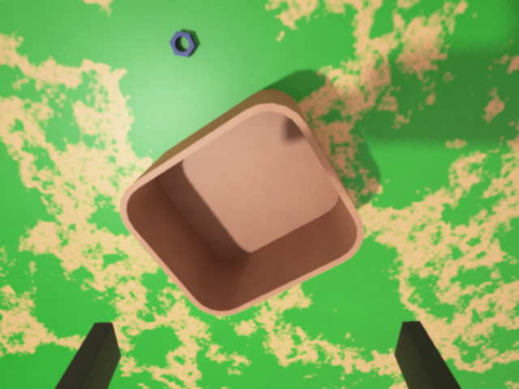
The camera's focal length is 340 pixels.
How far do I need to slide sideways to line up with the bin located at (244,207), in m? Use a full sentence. In the left-right direction, the bin located at (244,207) is displaced from the claw by 0.012 metres left.
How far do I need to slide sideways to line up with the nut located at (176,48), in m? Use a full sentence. In the left-right direction, the nut located at (176,48) is displaced from the claw by 0.059 metres left.
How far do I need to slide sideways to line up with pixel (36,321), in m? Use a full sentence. In the left-right direction, pixel (36,321) is displaced from the claw by 0.239 metres left.
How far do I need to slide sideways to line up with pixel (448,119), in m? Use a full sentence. In the left-right direction, pixel (448,119) is displaced from the claw by 0.150 metres right.
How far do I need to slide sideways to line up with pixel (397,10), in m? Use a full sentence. In the left-right direction, pixel (397,10) is displaced from the claw by 0.099 metres right.
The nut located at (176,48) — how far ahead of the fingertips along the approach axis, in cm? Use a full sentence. The forward offset of the nut located at (176,48) from the gripper's fingertips along the approach axis is 18.6 centimetres.
